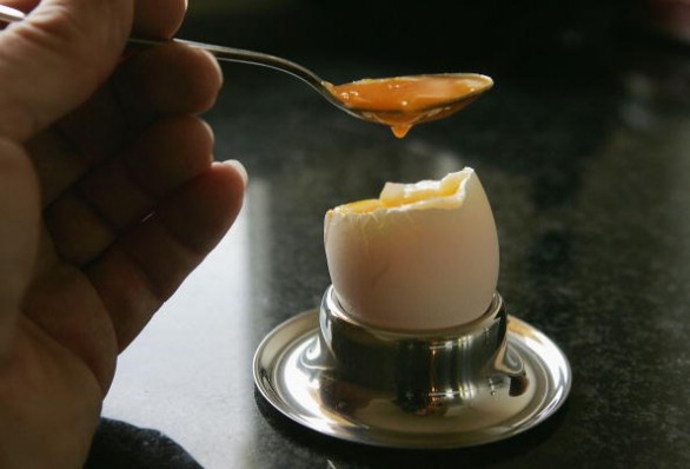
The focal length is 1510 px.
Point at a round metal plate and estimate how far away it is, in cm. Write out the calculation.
Location: (389, 416)
Edge pixels: (257, 385), (563, 400)
Span in pixels = √((563 − 257)² + (400 − 385)²) = 306 px
Physical span ≈ 8.2 cm
Distance from the camera = focal length × physical span / span in pixels = 1510 × 8.2 / 306 = 40.5 cm
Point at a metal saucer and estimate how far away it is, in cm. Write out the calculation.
Location: (412, 378)
Edge pixels: (254, 371), (570, 385)
Span in pixels = √((570 − 254)² + (385 − 371)²) = 316 px
Physical span ≈ 8.4 cm
Distance from the camera = focal length × physical span / span in pixels = 1510 × 8.4 / 316 = 40.1 cm
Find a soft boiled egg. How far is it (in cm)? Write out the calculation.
Location: (415, 255)
Edge pixels: (331, 276), (496, 233)
Span in pixels = √((496 − 331)² + (276 − 233)²) = 171 px
Physical span ≈ 4.4 cm
Distance from the camera = focal length × physical span / span in pixels = 1510 × 4.4 / 171 = 38.9 cm
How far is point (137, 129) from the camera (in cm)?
43.9
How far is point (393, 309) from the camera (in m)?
0.40
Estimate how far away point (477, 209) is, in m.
0.40
